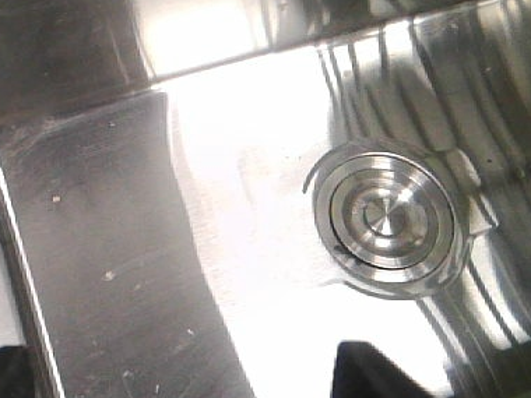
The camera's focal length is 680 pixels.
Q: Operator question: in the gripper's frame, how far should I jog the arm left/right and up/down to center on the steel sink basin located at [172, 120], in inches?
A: left by 0.1; down by 2.3
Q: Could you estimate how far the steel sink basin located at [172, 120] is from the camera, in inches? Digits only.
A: 21.1
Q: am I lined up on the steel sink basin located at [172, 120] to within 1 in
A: no
